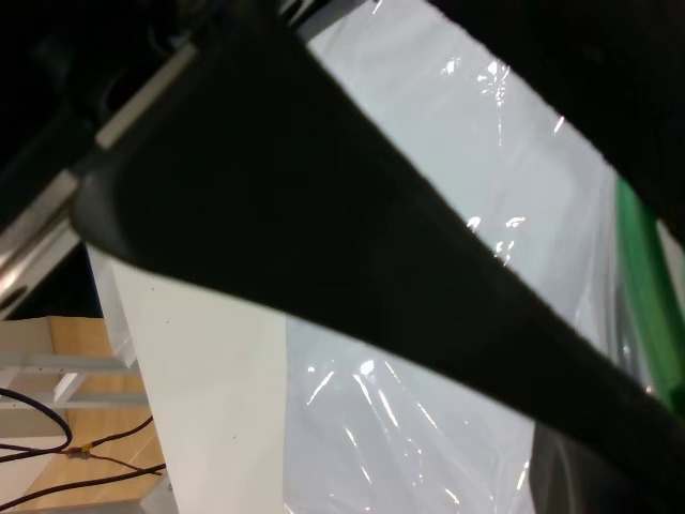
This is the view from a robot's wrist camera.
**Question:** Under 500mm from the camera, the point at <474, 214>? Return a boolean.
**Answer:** true

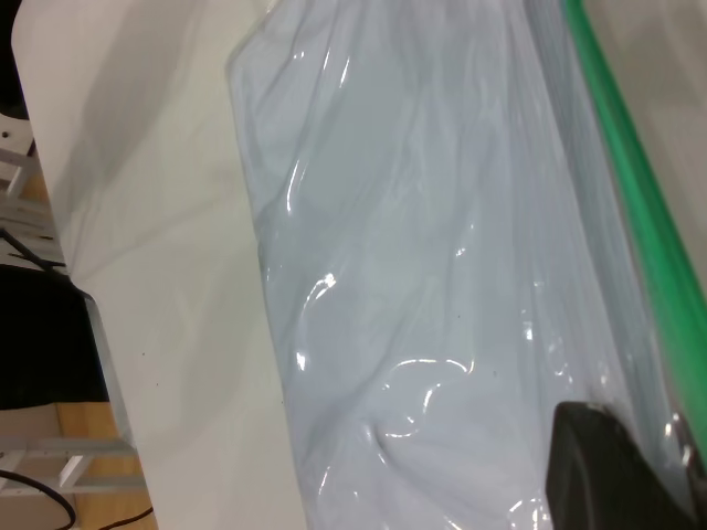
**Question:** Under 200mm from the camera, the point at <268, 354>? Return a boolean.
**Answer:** false

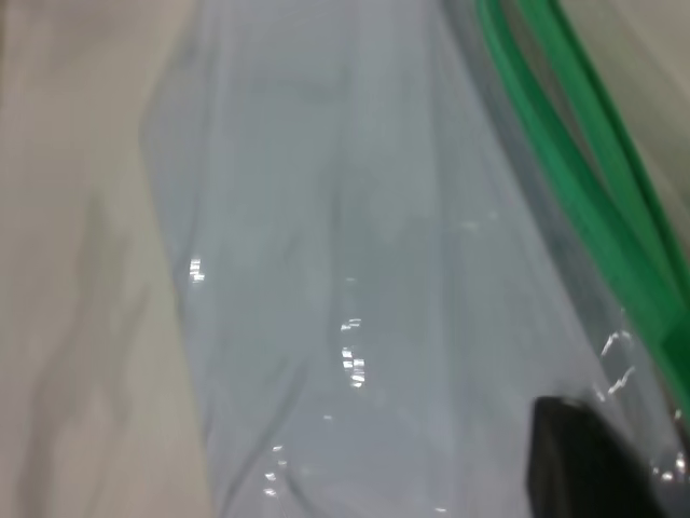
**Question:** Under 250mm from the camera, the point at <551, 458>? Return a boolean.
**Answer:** true

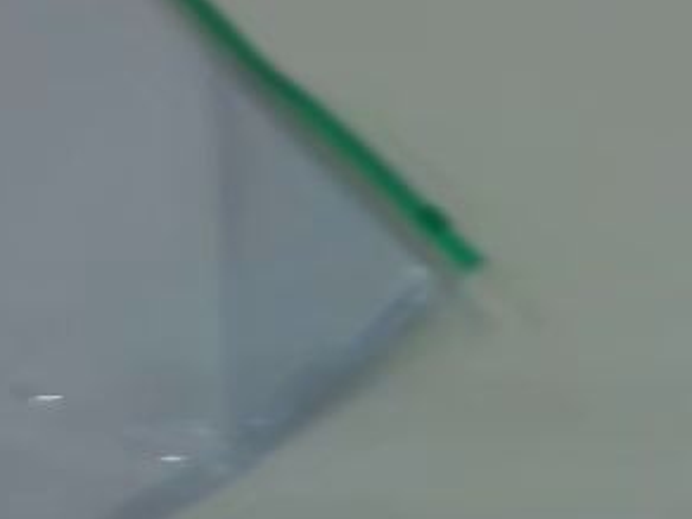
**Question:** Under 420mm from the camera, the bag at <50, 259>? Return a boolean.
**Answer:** false

